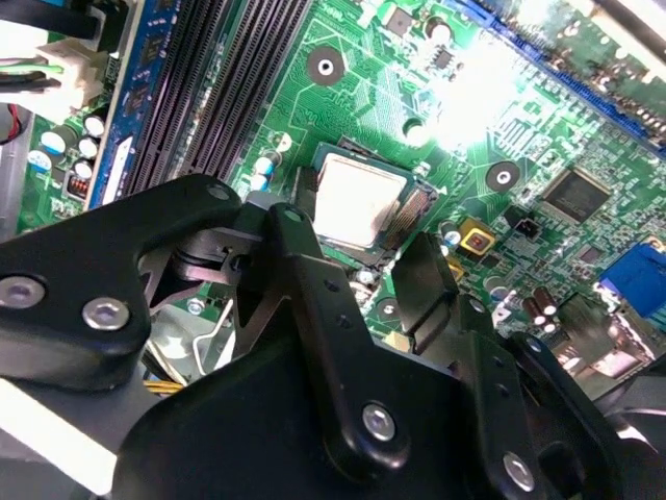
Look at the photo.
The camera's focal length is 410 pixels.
<question>Tell me the distance from the viewpoint to the cpu at (359, 203). [cm]</question>
<answer>15.1</answer>
<question>Along the viewing direction, how far away is the point at (544, 195)? [cm]</question>
<answer>15.4</answer>
<question>The point at (161, 354) or the point at (426, 46), farther from camera?</question>
<answer>point at (161, 354)</answer>
<question>From where this photo was taken, how far away is the green motherboard at (541, 125)? [cm]</question>
<answer>14.0</answer>
<question>Estimate the camera's range to the point at (162, 199). [cm]</question>
<answer>9.3</answer>
<question>What's the range from the camera to the point at (660, 358)? [cm]</question>
<answer>12.8</answer>
